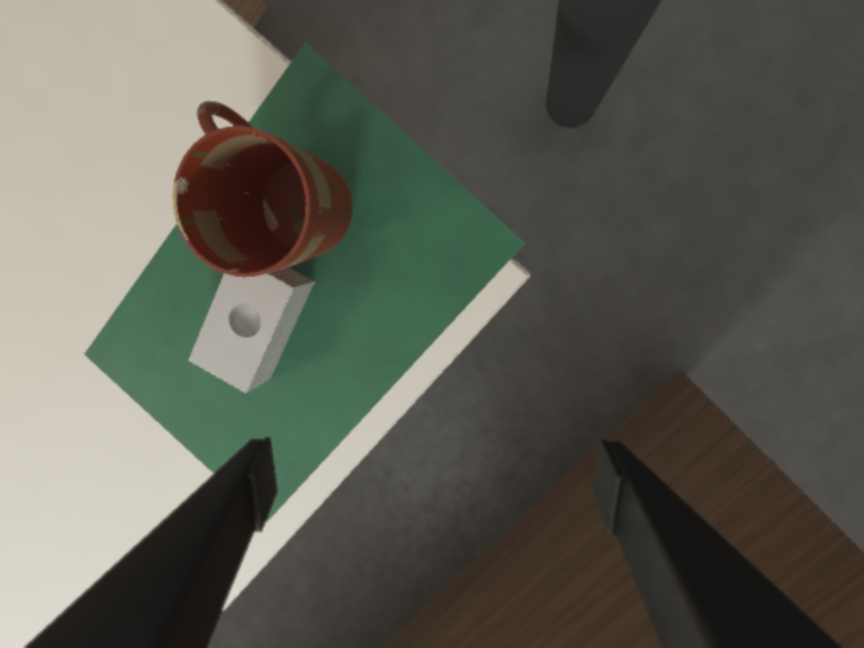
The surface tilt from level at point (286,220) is 0°.
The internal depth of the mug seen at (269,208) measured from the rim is 0.111 meters.
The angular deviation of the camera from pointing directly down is 14°.
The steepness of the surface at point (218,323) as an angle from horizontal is 0°.
